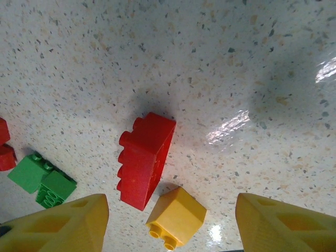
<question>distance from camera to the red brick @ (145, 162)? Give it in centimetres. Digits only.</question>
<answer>11.5</answer>
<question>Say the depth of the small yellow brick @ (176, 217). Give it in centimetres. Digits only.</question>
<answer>15.8</answer>
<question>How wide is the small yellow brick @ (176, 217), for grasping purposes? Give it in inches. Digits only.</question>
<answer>1.5</answer>
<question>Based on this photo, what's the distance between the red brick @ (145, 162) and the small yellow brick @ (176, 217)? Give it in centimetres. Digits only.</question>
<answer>6.8</answer>
